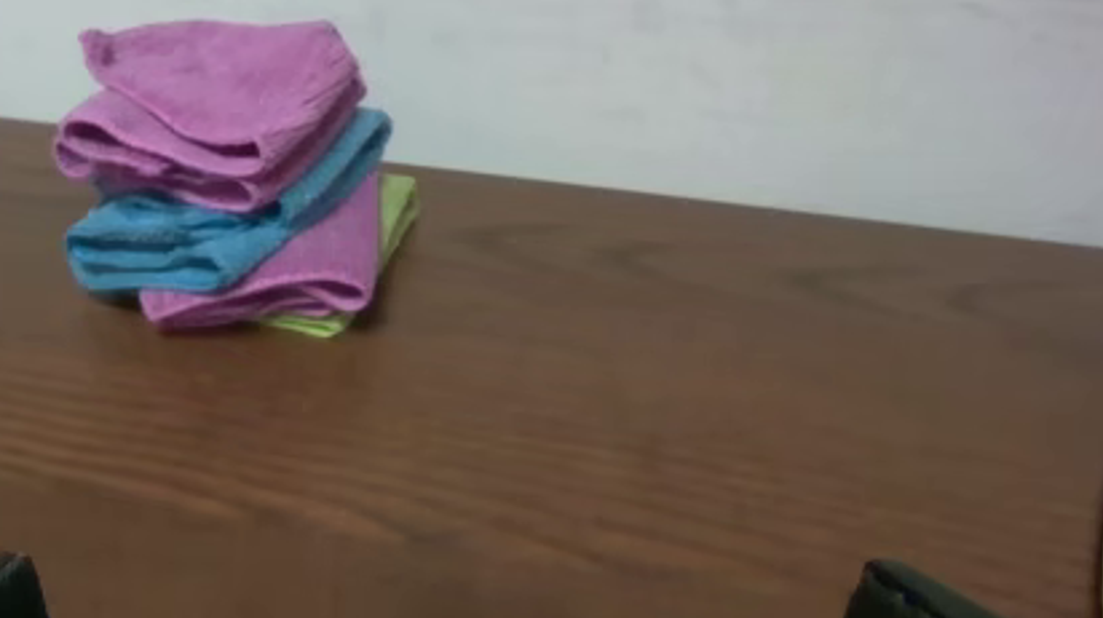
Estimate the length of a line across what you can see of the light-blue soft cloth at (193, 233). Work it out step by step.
True size ≈ 15.7 cm
Edges: (76, 275), (367, 172)
Size in pixels = sqrt((367 - 76)^2 + (275 - 172)^2) = 309 px
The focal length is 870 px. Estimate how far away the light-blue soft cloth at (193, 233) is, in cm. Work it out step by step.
Depth = focal length * true size / size in pixels = 870 * 15.7 / 309 = 44.2 cm
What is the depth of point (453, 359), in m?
0.43
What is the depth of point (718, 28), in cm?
58.5
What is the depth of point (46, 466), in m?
0.35
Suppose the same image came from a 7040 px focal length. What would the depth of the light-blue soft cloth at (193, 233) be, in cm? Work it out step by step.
Depth = focal length * true size / size in pixels = 7040 * 15.7 / 309 = 357.7 cm
